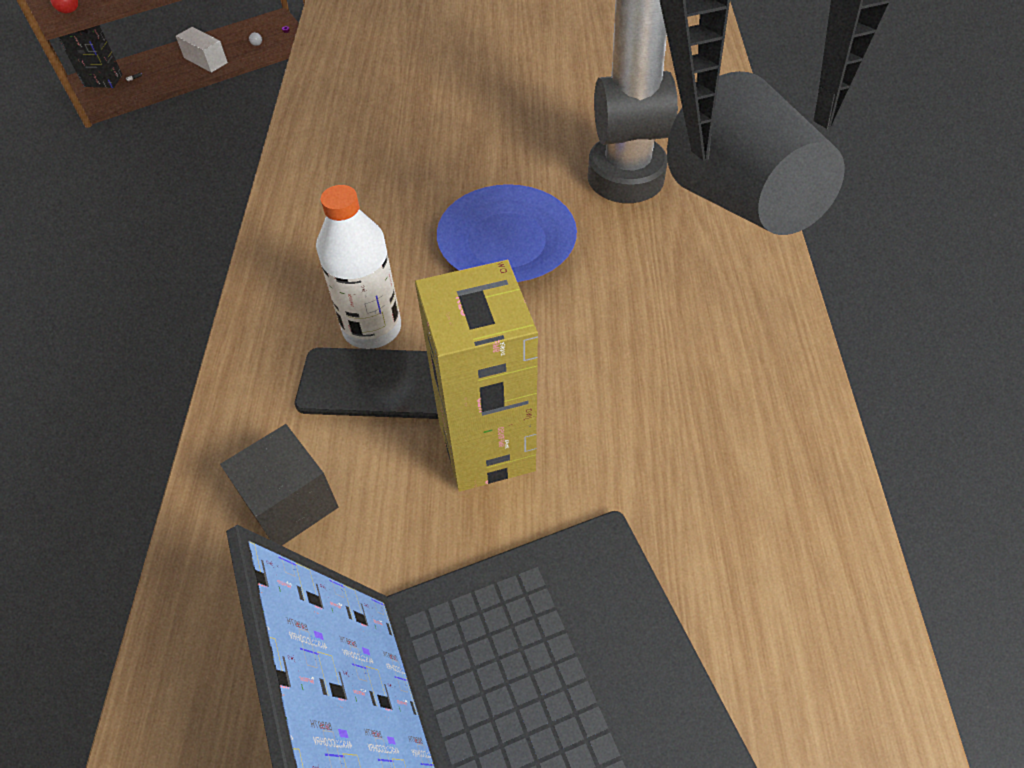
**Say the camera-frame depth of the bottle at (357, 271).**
687 mm

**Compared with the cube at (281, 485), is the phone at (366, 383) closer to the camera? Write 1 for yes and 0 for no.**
0

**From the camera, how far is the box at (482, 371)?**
550 mm

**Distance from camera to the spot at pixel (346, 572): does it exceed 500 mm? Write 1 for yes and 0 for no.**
1

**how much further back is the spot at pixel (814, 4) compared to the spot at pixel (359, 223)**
1807 mm

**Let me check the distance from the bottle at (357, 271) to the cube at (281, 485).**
197 mm

